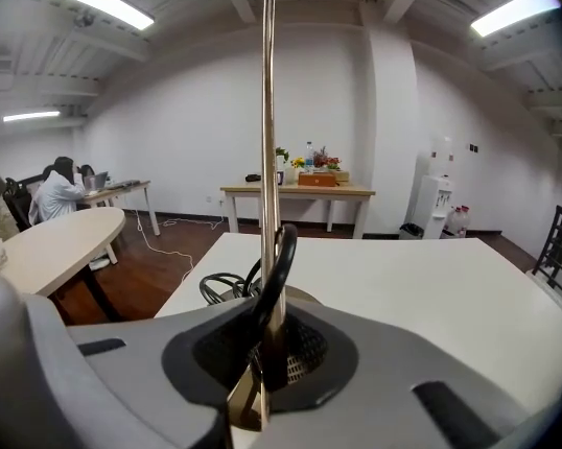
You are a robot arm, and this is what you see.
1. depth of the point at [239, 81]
about 146 centimetres
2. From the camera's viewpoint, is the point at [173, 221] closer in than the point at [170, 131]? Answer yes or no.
no
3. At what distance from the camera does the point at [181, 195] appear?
about 222 centimetres
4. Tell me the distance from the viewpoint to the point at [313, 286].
about 24 centimetres
